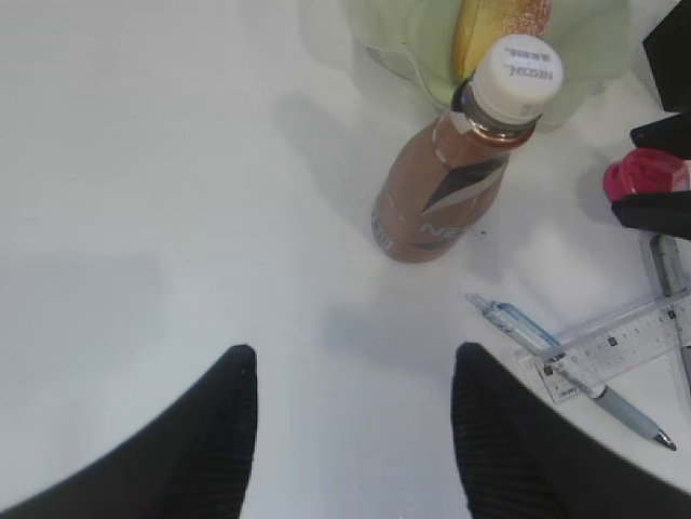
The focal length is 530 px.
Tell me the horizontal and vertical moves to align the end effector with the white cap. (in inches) 2.5 in to the right, 2.3 in up
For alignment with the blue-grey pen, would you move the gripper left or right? Right
